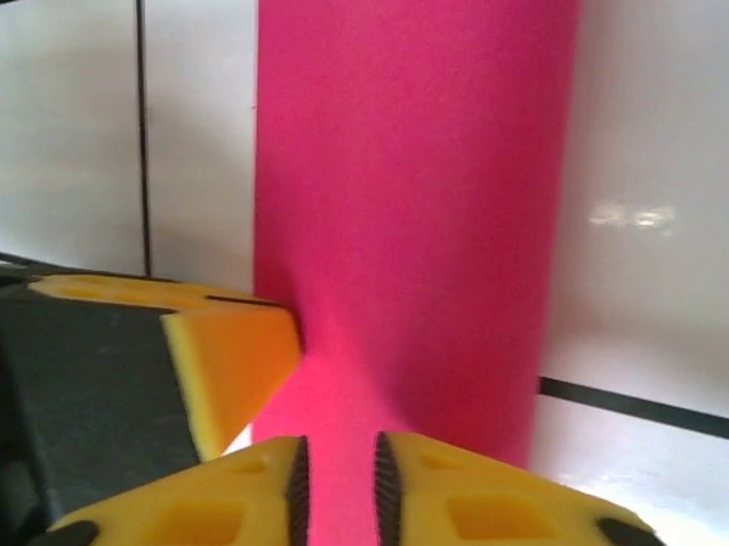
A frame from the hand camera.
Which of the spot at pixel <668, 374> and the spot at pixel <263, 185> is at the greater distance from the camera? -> My answer is the spot at pixel <263, 185>.
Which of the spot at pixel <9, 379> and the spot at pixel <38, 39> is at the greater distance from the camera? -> My answer is the spot at pixel <38, 39>.
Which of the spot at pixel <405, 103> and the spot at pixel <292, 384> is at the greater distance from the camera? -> My answer is the spot at pixel <292, 384>.
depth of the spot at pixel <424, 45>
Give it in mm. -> It's 120 mm away.
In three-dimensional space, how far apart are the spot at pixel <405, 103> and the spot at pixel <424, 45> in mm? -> About 13 mm, straight-line.
